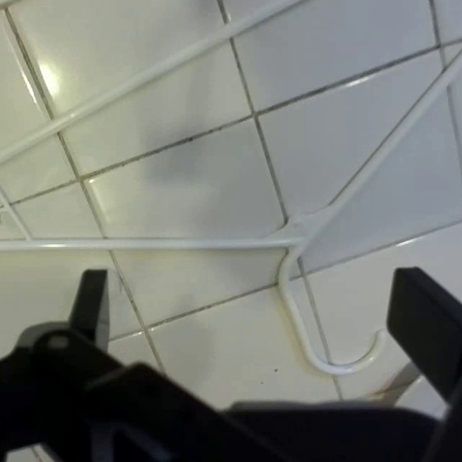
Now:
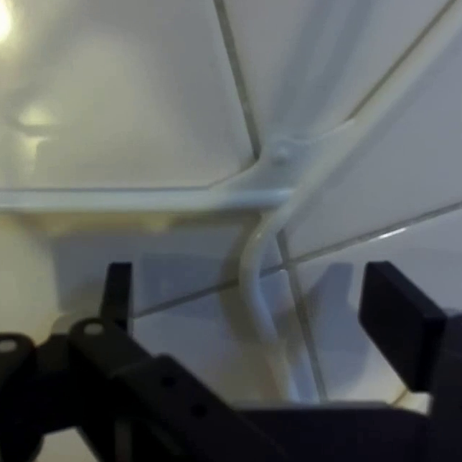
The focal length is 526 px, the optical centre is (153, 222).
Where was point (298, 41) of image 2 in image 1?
[304, 171]
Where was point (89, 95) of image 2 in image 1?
[208, 195]
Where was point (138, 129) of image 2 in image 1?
[229, 210]
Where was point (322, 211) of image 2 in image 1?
[319, 248]
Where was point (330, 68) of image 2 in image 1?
[319, 182]
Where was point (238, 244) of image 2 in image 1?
[277, 264]
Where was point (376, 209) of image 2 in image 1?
[347, 247]
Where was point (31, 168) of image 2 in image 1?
[179, 228]
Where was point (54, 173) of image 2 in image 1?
[190, 231]
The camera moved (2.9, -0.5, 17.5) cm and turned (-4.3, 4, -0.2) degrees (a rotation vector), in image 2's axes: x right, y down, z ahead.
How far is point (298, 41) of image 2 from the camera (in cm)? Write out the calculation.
Same point in image 1: (304, 171)
Lens distortion: small
Without the rotation = (304, 171) rotated by (4.3, -4, 0.2) degrees = (266, 132)
Shift in y = 132 − 41 = 91 px
Pixels from centre = 132 − 222 = -90 px
Depth = (focal length × move down − pixels from centre × move ahead) ÷ shift = (526 × (-0.5) − (-90) × 17.5) ÷ 91 = (-263 − (-1575)) ÷ 91 = 1312 ÷ 91 = 14.4 cm
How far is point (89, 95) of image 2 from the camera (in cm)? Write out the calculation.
Same point in image 1: (208, 195)
Lens distortion: small
Without the rotation = (208, 195) rotated by (4.3, -4, 0.2) degrees = (171, 156)
Shift in x = 171 − 89 = 82 px
Pixels from centre = 171 − 153 = 18 px
Depth = (focal length × move right − pixels from centre × move ahead) ÷ shift = (526 × 2.9 − 18 × 17.5) ÷ 82 = (1525.4 − 315) ÷ 82 = 1210.4 ÷ 82 = 14.8 cm
